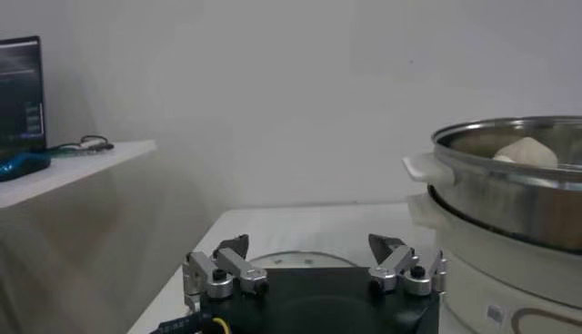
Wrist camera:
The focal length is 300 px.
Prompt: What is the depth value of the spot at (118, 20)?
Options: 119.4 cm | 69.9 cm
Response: 69.9 cm

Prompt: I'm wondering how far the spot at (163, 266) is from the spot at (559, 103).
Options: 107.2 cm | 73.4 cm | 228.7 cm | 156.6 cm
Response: 107.2 cm

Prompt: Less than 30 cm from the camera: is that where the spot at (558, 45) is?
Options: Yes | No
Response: No

